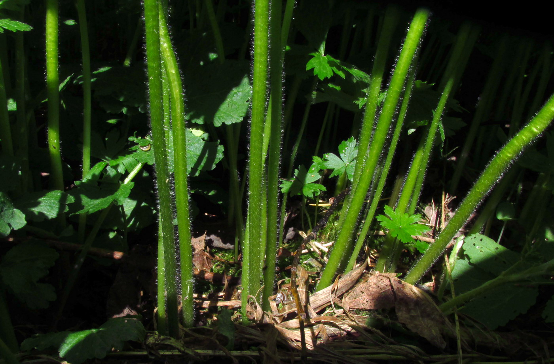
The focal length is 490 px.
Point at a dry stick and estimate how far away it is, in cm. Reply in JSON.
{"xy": [295, 268], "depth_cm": 48.5}
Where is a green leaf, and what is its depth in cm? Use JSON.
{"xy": [501, 304], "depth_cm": 45.1}
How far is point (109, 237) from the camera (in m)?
0.52
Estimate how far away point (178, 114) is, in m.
0.40
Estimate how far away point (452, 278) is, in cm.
48.3
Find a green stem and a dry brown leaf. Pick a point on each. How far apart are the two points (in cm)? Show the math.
Green stem: pixel (376, 146), depth ≈ 42.8 cm
Dry brown leaf: pixel (403, 304), depth ≈ 46.6 cm
Offset across the image ≈ 15.1 cm
Depth offset = 46.6 − 42.8 = 3.8 cm
Total distance = √(offset across the image² + depth offset²) = √(15.1² + 3.8²) = 15.6 cm
